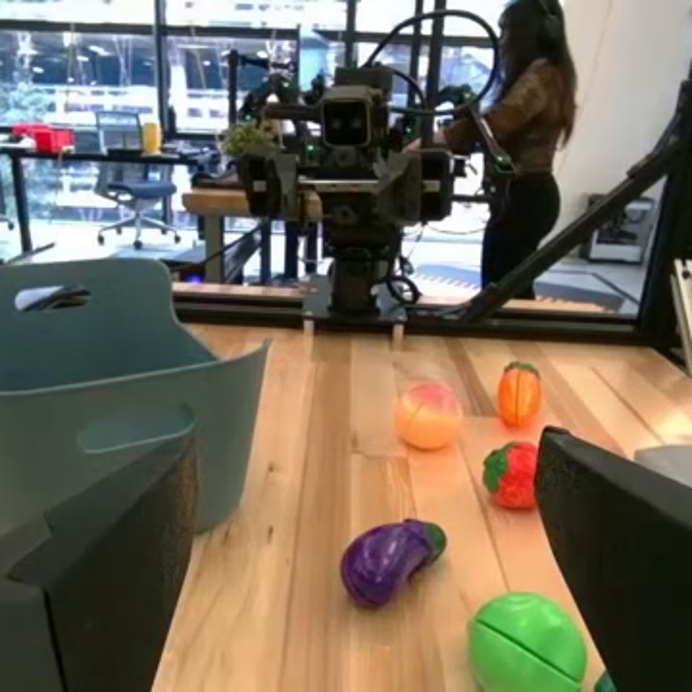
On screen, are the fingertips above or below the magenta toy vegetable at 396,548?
In the picture, the fingertips are above the magenta toy vegetable at 396,548.

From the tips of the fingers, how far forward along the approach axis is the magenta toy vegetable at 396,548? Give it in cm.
Estimated 18.3 centimeters.

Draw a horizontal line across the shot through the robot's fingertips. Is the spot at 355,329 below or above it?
In the shot, the spot at 355,329 is above the robot's fingertips.

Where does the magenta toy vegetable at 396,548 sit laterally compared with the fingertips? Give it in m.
Should be 0.038 meters to the right.

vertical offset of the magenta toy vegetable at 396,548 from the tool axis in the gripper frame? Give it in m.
It's 0.158 meters down.

